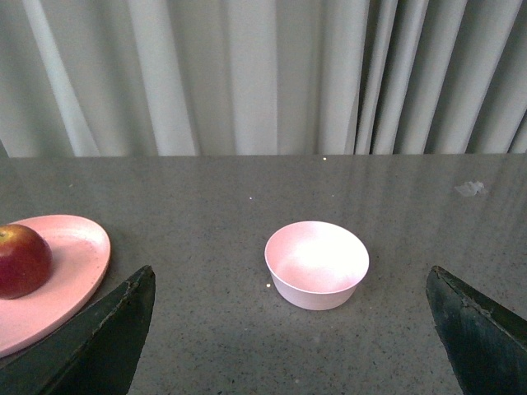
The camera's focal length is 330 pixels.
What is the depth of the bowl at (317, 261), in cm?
40.4
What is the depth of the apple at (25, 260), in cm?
38.3
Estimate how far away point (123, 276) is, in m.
0.414
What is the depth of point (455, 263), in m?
0.432
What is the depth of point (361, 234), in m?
0.485
